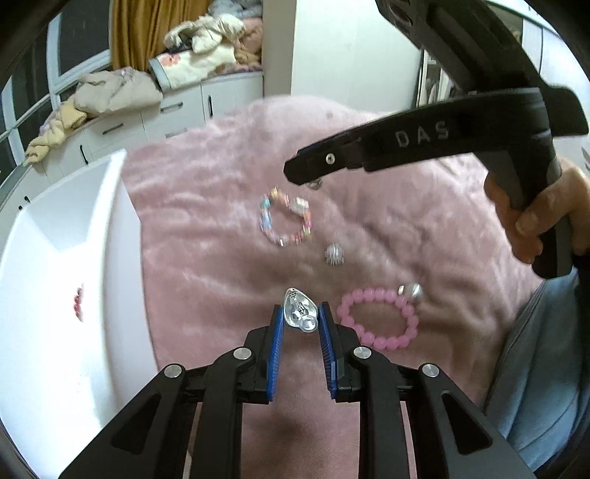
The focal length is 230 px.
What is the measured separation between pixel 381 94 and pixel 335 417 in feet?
5.635

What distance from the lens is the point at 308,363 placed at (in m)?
0.166

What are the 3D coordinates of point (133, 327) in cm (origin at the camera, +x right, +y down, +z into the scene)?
(-12.5, 5.6, 13.3)

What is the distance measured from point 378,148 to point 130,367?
17.6 centimetres

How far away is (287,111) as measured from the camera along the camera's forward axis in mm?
363

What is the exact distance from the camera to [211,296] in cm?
19.2

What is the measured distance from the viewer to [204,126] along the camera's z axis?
1.202 feet

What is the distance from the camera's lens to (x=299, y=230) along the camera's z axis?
0.252m

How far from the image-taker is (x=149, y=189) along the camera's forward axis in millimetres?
259

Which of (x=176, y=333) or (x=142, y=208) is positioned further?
(x=142, y=208)

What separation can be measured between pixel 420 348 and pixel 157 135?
1.420m

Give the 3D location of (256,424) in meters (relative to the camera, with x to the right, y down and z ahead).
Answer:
(-0.030, 0.126, 0.131)

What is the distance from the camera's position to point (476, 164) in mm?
498

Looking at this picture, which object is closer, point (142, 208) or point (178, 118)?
point (142, 208)

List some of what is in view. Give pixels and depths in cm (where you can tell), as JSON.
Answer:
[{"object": "pink blanket", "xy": [207, 265], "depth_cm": 21.0}, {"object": "pink bead bracelet", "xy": [380, 319]}, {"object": "small spiky silver charm", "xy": [335, 254], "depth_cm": 23.5}, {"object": "white open box", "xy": [66, 295]}, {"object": "silver teardrop earring", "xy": [299, 312], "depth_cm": 12.0}, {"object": "multicoloured bead bracelet", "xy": [286, 221]}]

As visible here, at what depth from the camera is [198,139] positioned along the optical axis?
33.8 centimetres

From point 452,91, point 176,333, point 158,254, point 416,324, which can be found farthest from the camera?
point 452,91

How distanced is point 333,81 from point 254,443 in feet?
4.495
